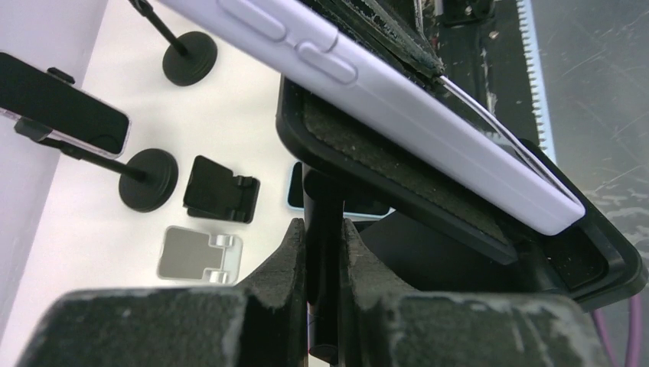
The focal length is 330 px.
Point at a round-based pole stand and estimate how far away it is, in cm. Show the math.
Pixel: (145, 189)
Endpoints: (135, 209), (162, 150)
Span in the image = √((162 − 135)² + (209 − 150)²) = 65 px
Real span ≈ 10.7 cm
Distance from the camera = focal length × real span / span in the image = 330 × 10.7 / 65 = 54.3 cm
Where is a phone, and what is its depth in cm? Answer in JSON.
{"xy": [39, 99], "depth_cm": 37.2}
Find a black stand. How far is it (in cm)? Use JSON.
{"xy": [192, 51], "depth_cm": 60.9}
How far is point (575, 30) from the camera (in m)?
0.435
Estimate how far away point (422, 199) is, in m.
0.074
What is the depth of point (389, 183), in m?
0.071
